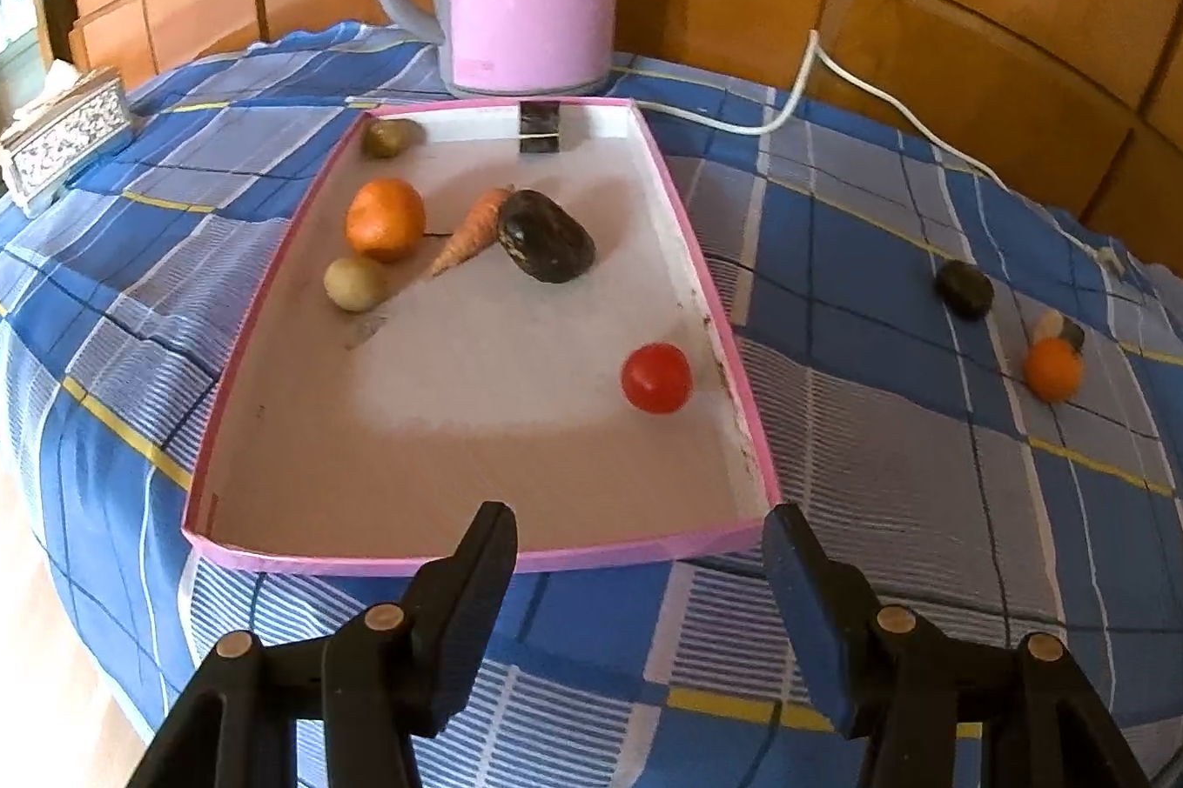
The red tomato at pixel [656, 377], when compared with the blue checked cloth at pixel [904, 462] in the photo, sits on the left.
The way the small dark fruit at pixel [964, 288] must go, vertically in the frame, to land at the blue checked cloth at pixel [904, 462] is down.
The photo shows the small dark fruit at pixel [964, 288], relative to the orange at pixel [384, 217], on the right.
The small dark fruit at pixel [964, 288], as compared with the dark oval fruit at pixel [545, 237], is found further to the right in the image.
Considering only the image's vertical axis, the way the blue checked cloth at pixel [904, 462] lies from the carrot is down.
